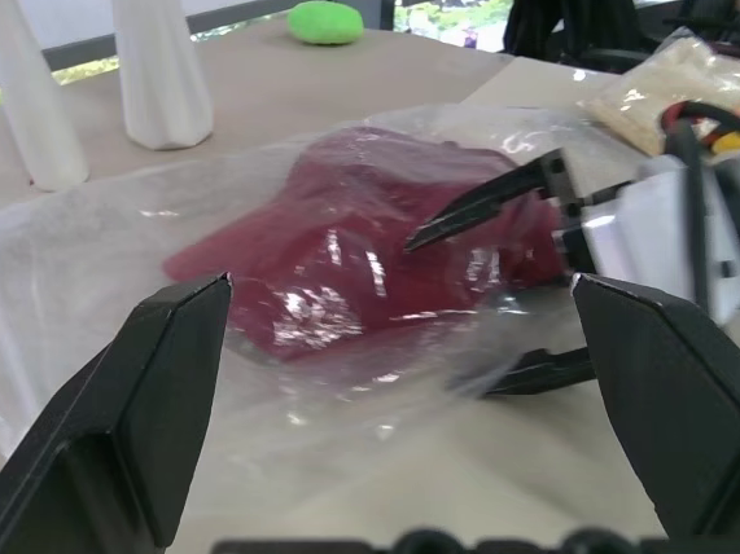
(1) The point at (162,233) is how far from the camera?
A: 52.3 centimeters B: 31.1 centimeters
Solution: B: 31.1 centimeters
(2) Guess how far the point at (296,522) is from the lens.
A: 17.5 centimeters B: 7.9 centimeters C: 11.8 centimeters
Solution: A: 17.5 centimeters
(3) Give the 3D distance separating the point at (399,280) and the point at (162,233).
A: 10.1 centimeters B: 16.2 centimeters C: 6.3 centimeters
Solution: B: 16.2 centimeters
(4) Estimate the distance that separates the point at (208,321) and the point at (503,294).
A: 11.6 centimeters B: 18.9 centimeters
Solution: B: 18.9 centimeters
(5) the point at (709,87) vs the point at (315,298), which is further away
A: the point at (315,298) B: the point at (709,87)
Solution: B: the point at (709,87)
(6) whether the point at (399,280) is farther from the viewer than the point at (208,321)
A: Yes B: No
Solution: A: Yes
